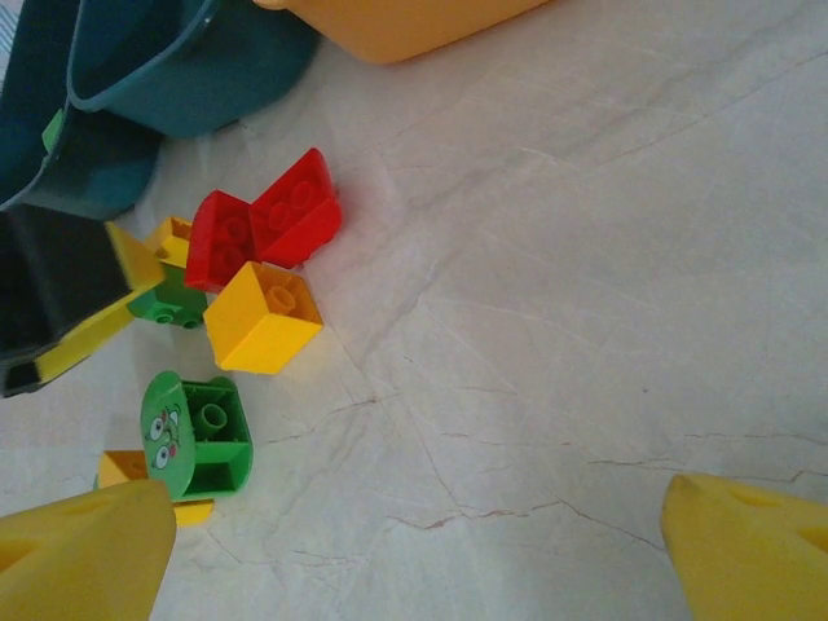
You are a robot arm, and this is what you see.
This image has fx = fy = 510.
Along the image's vertical axis, the yellow lego at [263, 317] is displaced from the red lego at [298, 214] in this direction: down.
To reach the horizontal middle of the picture, the yellow lego at [263, 317] must slide right.
From the red lego at [298, 214], the spot where the green lego at [176, 304] is lies, in the camera's frame, 0.077 m to the left, 0.039 m down and 0.053 m forward.
